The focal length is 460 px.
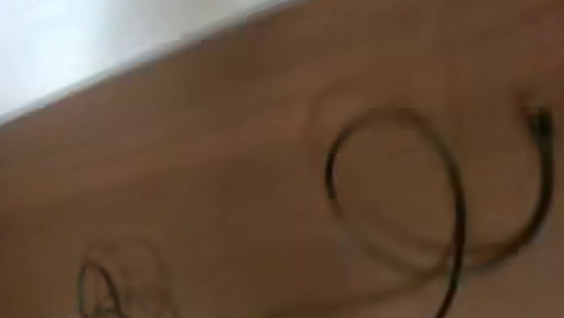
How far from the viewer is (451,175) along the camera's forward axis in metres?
0.395

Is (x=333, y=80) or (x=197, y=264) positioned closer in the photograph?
(x=333, y=80)

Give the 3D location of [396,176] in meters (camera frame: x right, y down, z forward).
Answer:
(0.099, 0.016, 0.416)

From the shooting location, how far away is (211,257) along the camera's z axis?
487 mm

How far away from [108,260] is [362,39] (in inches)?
15.48

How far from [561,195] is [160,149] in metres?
0.403

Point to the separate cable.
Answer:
(431, 212)

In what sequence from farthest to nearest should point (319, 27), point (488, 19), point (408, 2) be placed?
point (319, 27) → point (408, 2) → point (488, 19)

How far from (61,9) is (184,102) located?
0.536ft

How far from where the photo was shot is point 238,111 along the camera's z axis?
50.6cm

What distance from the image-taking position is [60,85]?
0.622m

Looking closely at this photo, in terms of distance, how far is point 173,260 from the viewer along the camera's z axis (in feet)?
1.670

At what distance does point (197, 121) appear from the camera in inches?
20.85

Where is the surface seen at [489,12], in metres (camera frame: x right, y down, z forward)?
(0.173, -0.123, 0.407)

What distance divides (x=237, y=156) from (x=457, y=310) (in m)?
0.255

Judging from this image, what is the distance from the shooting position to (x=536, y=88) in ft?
1.247

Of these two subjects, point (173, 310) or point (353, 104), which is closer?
point (353, 104)

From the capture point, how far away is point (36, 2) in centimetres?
44.3
